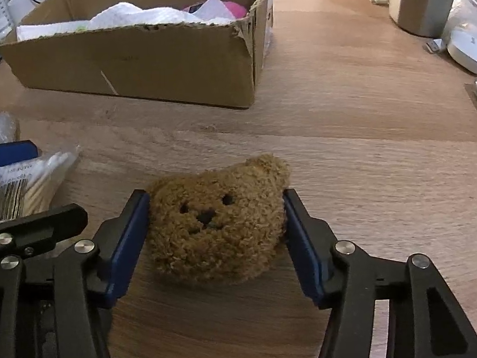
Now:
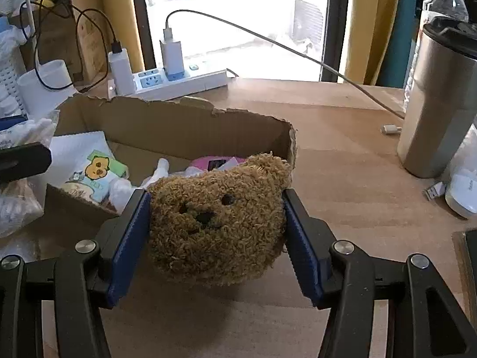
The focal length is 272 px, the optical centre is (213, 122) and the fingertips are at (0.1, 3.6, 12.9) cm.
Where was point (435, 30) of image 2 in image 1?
out of view
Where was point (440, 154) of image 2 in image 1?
[433, 5]
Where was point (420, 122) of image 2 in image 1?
out of view
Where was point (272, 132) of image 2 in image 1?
out of view
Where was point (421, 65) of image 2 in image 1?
out of view
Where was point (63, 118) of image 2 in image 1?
[50, 11]
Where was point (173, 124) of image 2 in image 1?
out of view
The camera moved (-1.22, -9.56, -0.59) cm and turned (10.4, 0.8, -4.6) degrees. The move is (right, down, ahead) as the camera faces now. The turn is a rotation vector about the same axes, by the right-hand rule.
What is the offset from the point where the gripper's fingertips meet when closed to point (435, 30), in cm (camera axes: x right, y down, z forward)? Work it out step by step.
In image 1: out of view, so can't triangulate
Estimated depth ≈ 17.5 cm
Right of the camera ≈ 20.3 cm
Down from the camera ≈ -8.4 cm
From the fingertips = (right, down, depth) - fingertips = (20.3, -8.4, 17.5) - (0.1, 3.6, 12.9) = (20.2, -12.0, 4.6) cm
If I closed now, would that point be between the fingertips? no
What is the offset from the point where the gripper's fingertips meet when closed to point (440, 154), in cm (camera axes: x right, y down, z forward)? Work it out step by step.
In image 1: (433, 5)
Lens distortion: too large to triangulate
Estimated depth ≈ 21.0 cm
Right of the camera ≈ 23.9 cm
Down from the camera ≈ 3.4 cm
From the fingertips = (right, down, depth) - fingertips = (23.9, 3.4, 21.0) - (0.1, 3.6, 12.9) = (23.8, -0.2, 8.1) cm
If I closed now, would that point be between the fingertips? no
